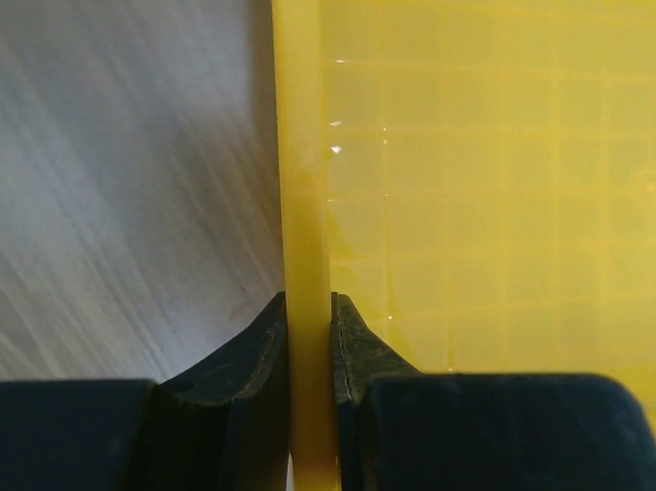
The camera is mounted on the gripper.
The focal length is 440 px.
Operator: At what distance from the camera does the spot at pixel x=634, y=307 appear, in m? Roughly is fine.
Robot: 0.23 metres.
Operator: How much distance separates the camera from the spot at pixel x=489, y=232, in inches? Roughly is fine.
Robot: 8 inches.
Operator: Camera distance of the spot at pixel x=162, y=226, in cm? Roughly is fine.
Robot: 18 centimetres.
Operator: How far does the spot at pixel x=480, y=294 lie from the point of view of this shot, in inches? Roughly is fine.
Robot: 8 inches.
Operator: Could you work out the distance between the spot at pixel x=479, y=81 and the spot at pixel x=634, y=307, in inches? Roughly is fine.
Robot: 6 inches.
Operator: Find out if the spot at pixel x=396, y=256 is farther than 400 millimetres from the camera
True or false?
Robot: False.
